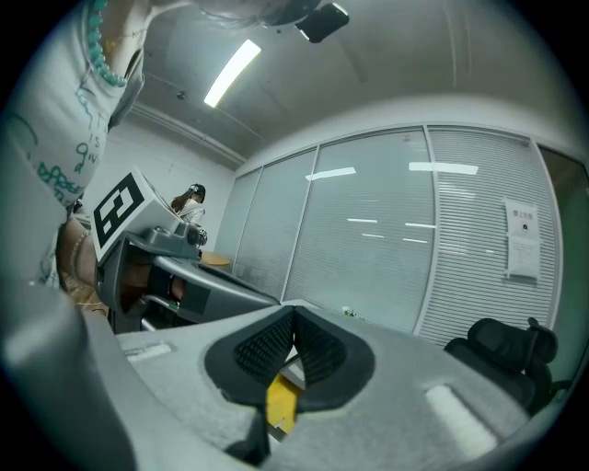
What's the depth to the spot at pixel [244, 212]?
7.4 feet.

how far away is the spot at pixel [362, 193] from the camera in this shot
3.5 feet.

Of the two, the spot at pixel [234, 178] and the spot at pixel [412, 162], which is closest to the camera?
The spot at pixel [412, 162].

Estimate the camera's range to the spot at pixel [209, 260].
5.4 feet.

